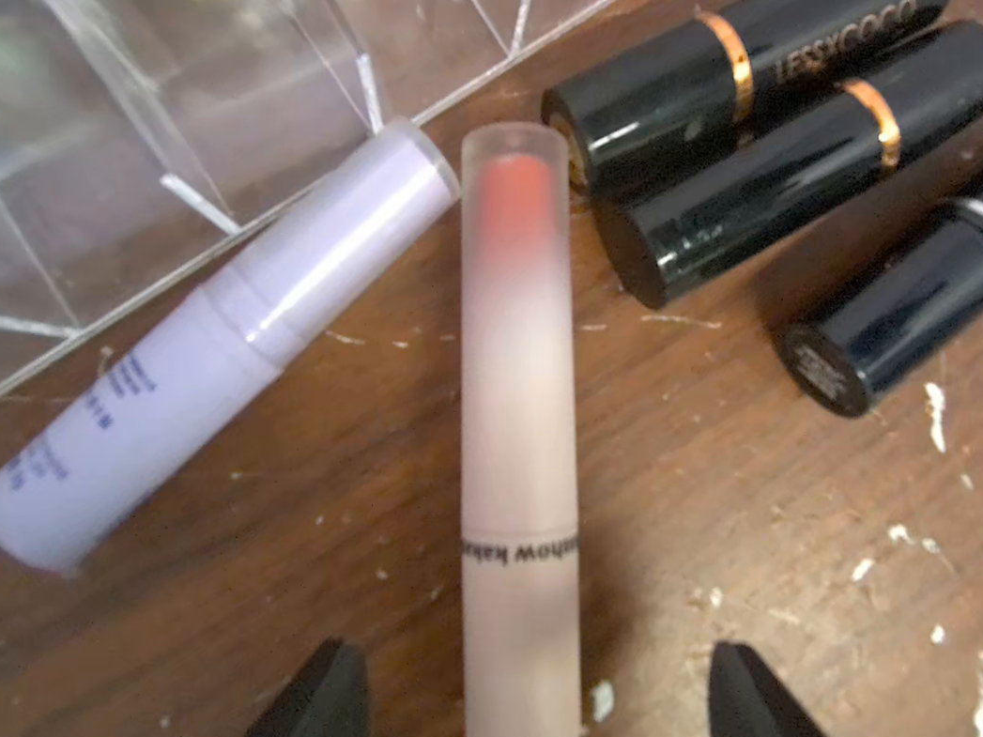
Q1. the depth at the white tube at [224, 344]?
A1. Approximately 9.6cm.

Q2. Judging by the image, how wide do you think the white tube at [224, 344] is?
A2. Approximately 1.7cm.

